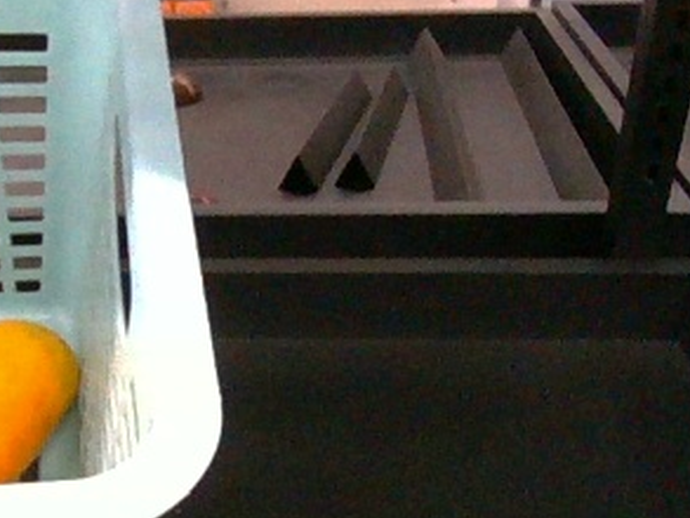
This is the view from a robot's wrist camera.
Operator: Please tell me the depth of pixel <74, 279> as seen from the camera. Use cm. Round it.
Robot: That's 48 cm.
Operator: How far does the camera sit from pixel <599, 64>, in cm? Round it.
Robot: Estimated at 118 cm.
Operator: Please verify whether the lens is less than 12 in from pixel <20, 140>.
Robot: No
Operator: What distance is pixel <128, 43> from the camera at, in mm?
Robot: About 368 mm from the camera.
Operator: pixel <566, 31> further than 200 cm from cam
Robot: No
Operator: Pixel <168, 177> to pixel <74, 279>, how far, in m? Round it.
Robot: Approximately 0.19 m.
